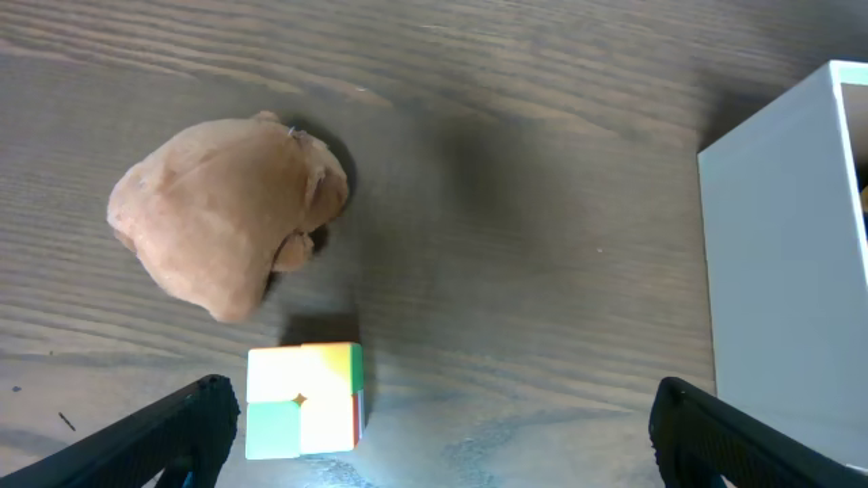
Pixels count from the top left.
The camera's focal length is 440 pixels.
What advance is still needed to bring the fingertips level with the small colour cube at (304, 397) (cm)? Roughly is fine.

8 cm

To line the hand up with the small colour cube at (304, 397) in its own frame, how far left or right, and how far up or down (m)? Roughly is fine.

left by 0.06 m; down by 0.08 m

